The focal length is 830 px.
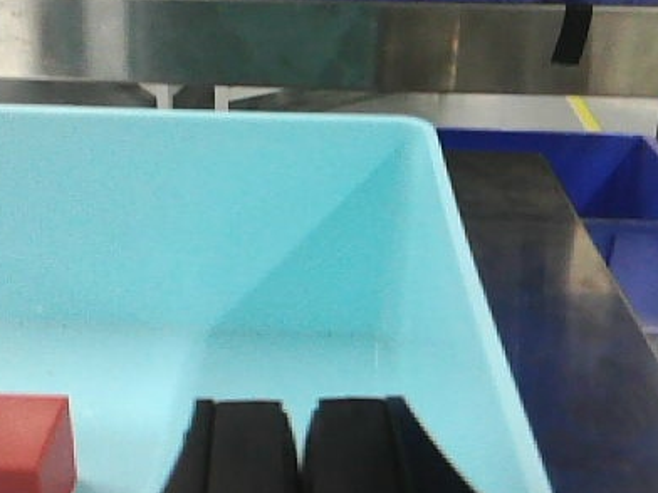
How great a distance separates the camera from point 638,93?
1.829 feet

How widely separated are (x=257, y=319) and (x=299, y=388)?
46mm

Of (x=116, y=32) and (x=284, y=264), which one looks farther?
(x=116, y=32)

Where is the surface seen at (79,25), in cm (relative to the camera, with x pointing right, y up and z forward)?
(-16.4, 14.6, 53.9)

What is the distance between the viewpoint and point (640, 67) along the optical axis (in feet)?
1.812

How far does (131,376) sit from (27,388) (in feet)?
0.133

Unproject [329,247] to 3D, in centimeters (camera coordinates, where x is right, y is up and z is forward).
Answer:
(0.0, 0.0, 35.7)

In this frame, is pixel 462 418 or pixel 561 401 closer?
pixel 462 418

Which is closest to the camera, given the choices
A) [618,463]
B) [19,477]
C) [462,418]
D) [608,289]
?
[462,418]

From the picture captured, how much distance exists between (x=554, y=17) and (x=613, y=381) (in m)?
0.271

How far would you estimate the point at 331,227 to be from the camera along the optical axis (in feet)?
1.158

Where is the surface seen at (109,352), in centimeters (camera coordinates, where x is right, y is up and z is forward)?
(-9.3, -4.5, 35.1)

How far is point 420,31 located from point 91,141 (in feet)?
0.904

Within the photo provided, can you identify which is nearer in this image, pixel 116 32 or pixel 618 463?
pixel 618 463

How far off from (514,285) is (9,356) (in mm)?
246

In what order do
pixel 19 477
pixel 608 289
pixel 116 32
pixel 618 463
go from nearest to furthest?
pixel 19 477 < pixel 618 463 < pixel 608 289 < pixel 116 32

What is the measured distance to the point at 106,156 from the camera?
0.339m

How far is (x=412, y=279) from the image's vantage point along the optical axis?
31.9 cm

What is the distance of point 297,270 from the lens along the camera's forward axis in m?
0.361

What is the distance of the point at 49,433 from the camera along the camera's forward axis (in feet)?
0.825

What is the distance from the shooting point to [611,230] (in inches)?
42.44

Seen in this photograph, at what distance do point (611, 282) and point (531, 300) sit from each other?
5.0 cm

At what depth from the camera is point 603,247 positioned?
1089 millimetres
